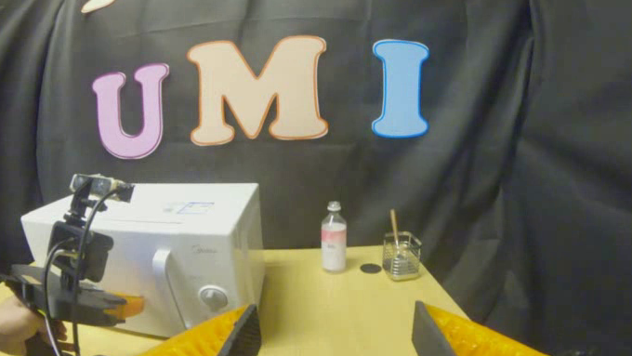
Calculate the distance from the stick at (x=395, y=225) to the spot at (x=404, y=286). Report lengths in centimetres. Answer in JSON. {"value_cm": 18.1}
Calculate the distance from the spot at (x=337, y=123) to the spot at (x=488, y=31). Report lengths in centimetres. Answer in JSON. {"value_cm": 56.0}
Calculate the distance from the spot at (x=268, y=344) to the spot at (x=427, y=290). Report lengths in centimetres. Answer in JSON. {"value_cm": 37.4}
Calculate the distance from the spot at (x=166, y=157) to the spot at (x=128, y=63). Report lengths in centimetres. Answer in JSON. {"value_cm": 36.5}
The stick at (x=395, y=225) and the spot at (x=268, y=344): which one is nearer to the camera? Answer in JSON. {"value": "spot at (x=268, y=344)"}
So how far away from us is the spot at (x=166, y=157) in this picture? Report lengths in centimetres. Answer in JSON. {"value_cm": 77.7}
